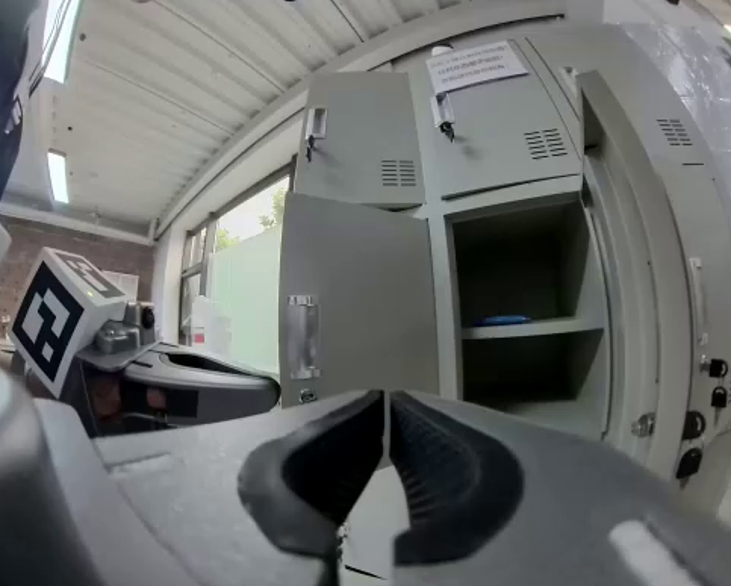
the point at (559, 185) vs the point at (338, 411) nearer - the point at (338, 411)
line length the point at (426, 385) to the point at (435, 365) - 1.5 inches
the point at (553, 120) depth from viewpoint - 11.2 inches
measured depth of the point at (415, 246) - 15.7 inches
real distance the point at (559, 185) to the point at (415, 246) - 11.0 inches
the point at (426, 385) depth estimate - 14.7 inches
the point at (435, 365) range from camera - 15.0 inches
